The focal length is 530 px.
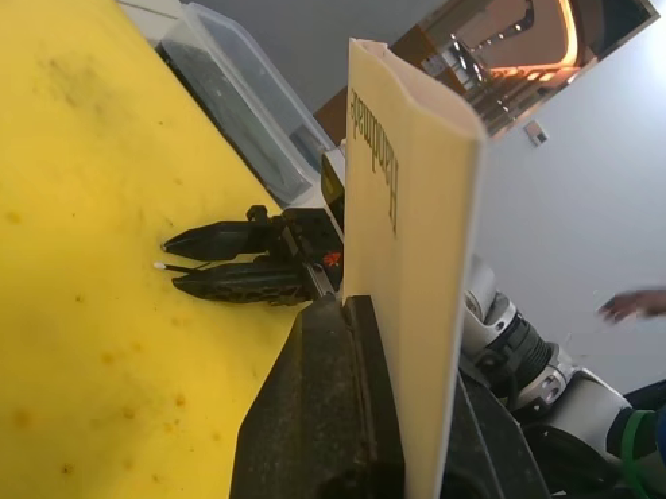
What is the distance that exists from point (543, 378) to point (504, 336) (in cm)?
4.1

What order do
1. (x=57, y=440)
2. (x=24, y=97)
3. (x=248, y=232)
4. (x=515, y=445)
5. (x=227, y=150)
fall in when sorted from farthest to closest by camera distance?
(x=227, y=150) > (x=248, y=232) > (x=24, y=97) > (x=57, y=440) > (x=515, y=445)

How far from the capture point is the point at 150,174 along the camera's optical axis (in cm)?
29.8

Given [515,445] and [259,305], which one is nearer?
[515,445]

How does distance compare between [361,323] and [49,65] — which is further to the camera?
[49,65]

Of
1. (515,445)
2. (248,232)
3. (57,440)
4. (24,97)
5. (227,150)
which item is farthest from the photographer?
(227,150)

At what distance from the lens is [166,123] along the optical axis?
1.160 ft

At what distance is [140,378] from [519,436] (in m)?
0.173

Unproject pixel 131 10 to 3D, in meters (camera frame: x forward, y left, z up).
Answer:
(0.484, 0.184, 0.218)

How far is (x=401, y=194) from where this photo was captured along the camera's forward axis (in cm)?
6.3

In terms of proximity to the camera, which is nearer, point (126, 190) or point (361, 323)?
point (361, 323)

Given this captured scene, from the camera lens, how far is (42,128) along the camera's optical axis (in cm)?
24.5

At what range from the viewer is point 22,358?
0.167 metres

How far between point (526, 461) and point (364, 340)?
0.024m

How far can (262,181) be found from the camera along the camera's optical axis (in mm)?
460

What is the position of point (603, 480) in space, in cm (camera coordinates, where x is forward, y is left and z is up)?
(33.0, -16.6, -14.2)

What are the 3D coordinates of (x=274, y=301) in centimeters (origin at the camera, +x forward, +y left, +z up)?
(31.7, 3.5, -3.0)

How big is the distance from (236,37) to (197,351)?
1.193ft

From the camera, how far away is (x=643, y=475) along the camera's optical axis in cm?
31.7

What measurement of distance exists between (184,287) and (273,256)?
0.215 ft

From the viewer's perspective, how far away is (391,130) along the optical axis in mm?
67

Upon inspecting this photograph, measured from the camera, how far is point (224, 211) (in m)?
0.345

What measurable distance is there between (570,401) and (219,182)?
0.274m
